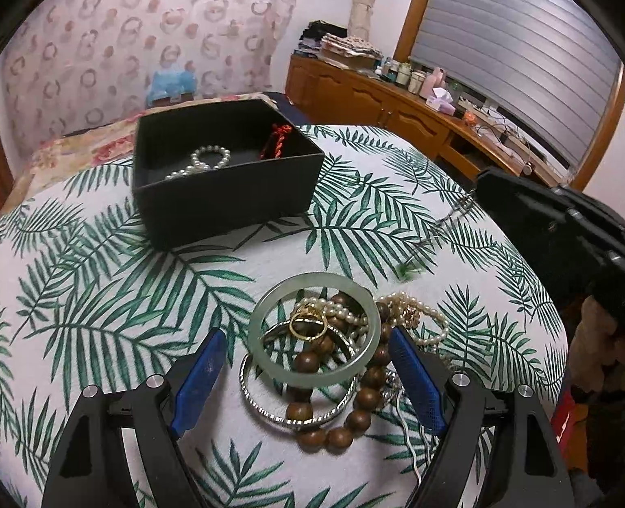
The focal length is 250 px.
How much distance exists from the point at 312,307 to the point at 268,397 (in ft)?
0.186

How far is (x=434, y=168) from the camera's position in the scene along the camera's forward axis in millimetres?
348

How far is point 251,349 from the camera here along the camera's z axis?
4.69 inches

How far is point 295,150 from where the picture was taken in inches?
7.59

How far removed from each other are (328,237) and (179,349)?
0.442 ft

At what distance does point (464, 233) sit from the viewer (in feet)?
0.845

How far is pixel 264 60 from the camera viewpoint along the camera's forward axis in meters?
1.553

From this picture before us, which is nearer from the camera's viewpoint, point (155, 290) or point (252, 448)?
point (252, 448)

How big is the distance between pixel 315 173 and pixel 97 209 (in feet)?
0.648

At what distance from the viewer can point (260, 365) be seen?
4.46 inches

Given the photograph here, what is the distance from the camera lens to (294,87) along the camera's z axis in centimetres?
180.3

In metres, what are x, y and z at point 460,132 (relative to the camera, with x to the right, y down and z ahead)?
(0.700, -0.579, 0.930)

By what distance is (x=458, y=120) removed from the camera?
1.089 metres

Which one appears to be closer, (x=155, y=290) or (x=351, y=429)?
(x=351, y=429)

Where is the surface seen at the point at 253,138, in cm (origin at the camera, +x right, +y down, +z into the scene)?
(-6.4, -12.7, 24.7)

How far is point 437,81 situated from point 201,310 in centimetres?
162.3

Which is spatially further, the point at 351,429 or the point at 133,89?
the point at 133,89
